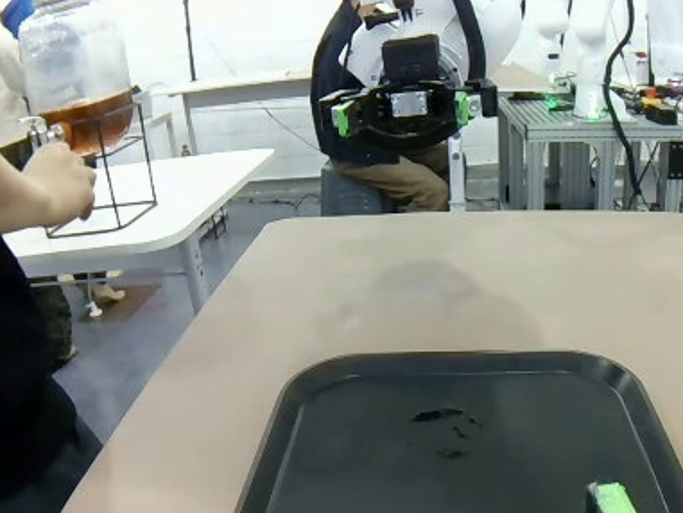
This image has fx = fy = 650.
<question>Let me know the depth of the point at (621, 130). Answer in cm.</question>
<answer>roughly 213.5 centimeters</answer>
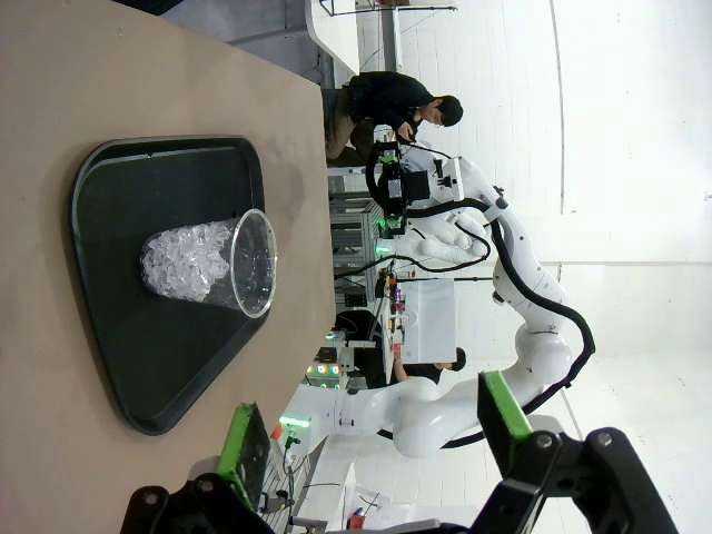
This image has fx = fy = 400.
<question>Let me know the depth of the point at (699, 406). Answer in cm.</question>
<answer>roughly 298.6 centimeters</answer>
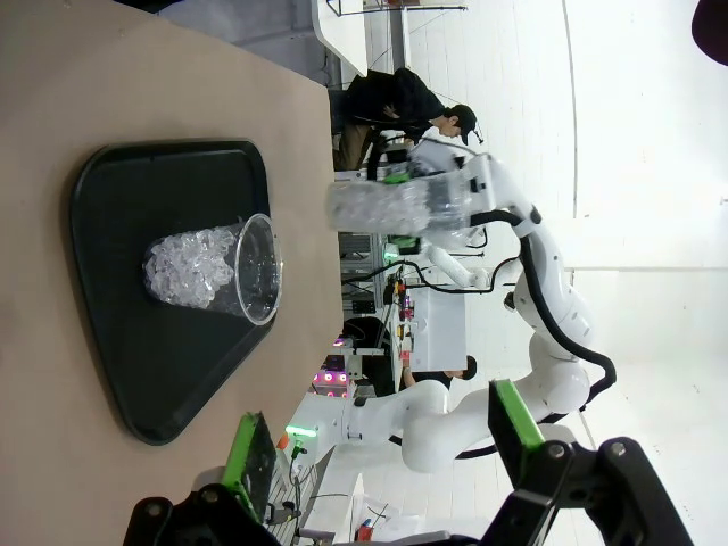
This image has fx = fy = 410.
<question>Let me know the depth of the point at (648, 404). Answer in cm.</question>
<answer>roughly 343.7 centimeters</answer>
